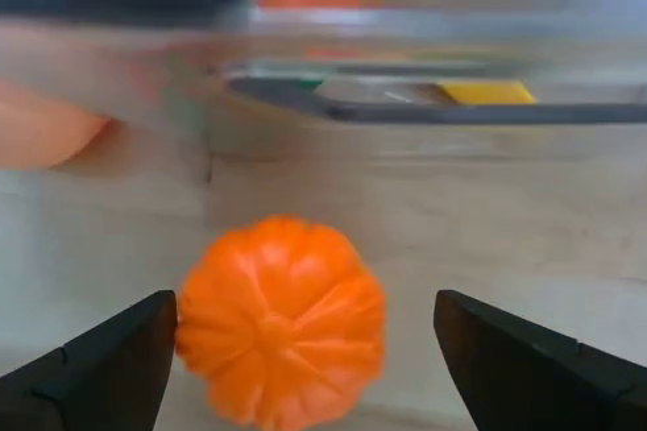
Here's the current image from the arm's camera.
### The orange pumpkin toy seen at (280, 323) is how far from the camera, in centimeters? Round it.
9

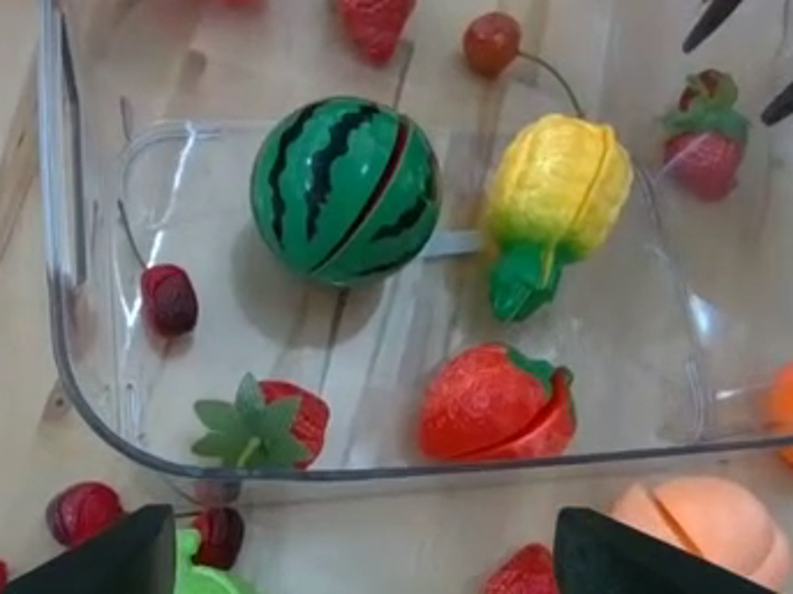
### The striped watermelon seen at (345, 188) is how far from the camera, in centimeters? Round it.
23

